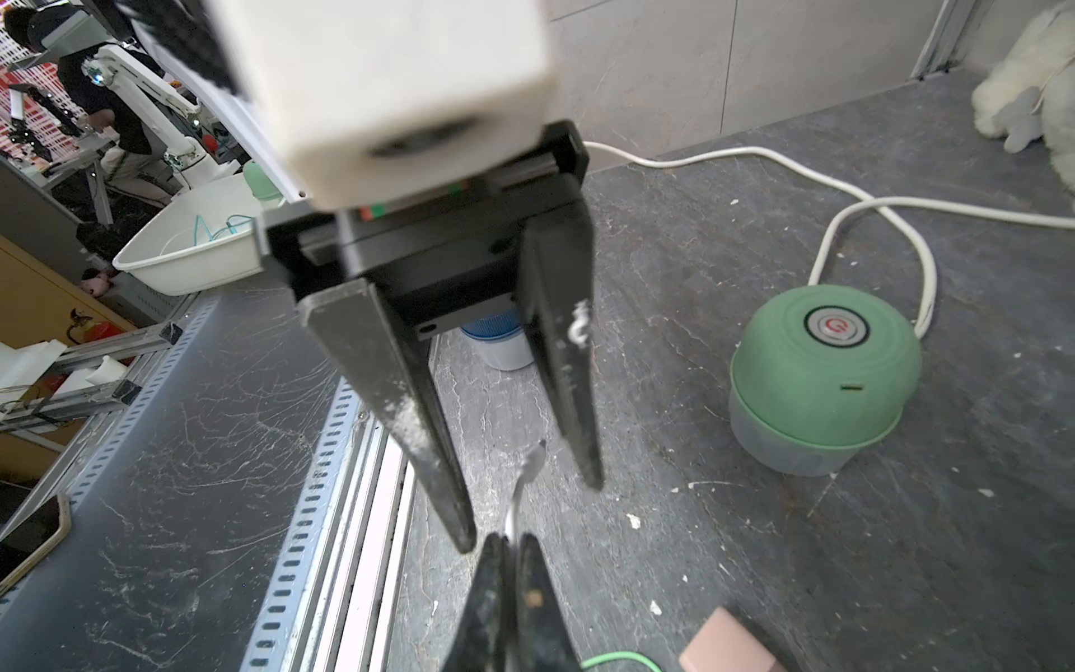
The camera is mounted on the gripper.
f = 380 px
<question>How far away does the mint green grinder located at [826, 362] sit from the point where this was shot?
A: 20.2 centimetres B: 7.5 centimetres C: 12.3 centimetres D: 4.5 centimetres</question>
<answer>A</answer>
<question>Along whichever side is longest, how long is the mint green grinder located at [826, 362]?
A: 21.4 centimetres B: 12.1 centimetres C: 37.8 centimetres</question>
<answer>B</answer>
